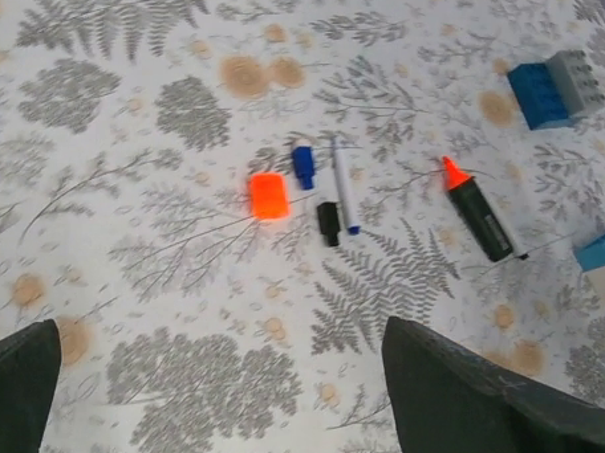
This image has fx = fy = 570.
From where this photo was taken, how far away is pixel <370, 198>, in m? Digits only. 0.478
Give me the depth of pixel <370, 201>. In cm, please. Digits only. 47.6
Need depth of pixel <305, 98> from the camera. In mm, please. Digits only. 484
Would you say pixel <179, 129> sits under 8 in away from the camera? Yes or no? no
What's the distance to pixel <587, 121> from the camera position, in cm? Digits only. 64.5
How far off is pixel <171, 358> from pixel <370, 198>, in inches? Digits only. 8.4
